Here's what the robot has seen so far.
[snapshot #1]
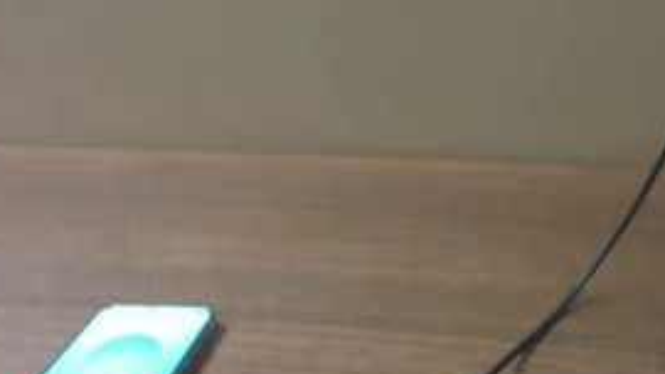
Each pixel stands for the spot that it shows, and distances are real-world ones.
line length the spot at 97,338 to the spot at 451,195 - 0.260 m
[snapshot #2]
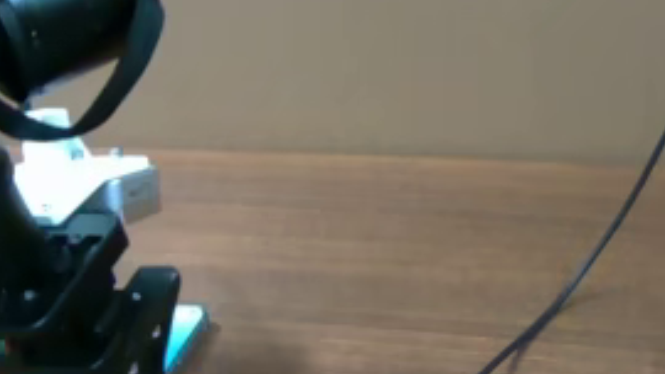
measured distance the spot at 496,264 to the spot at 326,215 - 0.137 m
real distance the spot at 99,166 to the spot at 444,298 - 0.200 m
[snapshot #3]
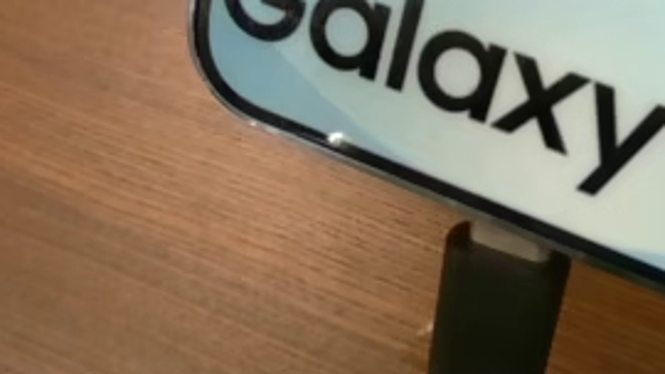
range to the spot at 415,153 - 0.072 m
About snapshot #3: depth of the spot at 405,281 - 0.293 m
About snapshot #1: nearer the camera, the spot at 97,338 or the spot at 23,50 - The spot at 97,338
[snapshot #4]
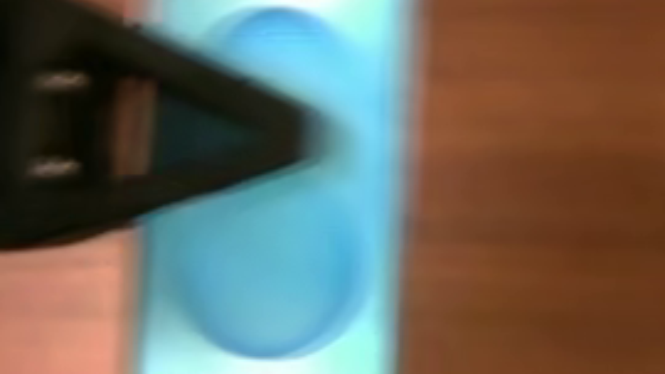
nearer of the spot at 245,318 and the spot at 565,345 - The spot at 245,318
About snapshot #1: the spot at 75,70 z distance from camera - 0.714 m
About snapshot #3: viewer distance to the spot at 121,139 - 0.354 m
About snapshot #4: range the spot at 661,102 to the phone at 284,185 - 0.270 m
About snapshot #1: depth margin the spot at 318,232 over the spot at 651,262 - 0.080 m
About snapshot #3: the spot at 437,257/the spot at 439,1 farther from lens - The spot at 437,257
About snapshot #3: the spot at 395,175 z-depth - 0.074 m
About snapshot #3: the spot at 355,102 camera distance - 0.073 m
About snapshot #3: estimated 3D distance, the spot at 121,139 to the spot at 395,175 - 0.295 m
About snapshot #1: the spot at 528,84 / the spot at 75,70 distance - 0.379 m
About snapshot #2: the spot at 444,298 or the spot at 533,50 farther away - The spot at 533,50
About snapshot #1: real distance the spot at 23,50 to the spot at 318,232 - 0.330 m
